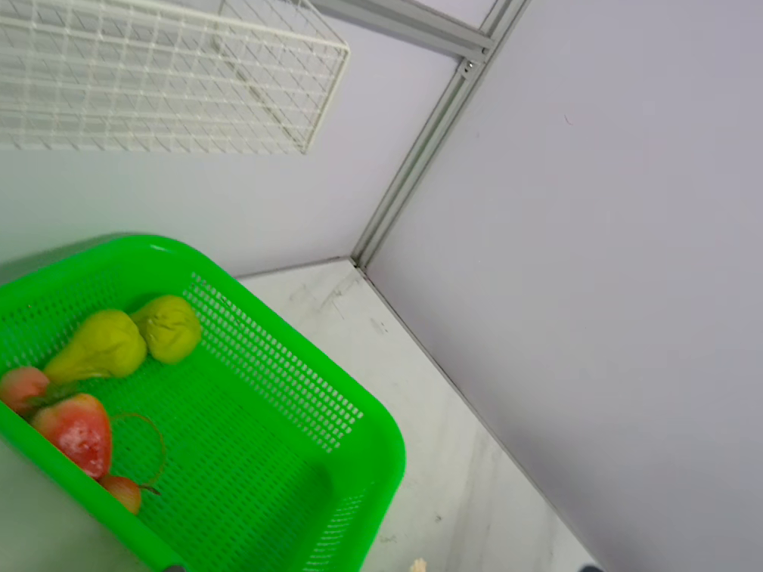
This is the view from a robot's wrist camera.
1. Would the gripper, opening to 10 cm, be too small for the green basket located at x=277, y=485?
Yes
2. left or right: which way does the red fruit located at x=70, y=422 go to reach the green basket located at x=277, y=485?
Right
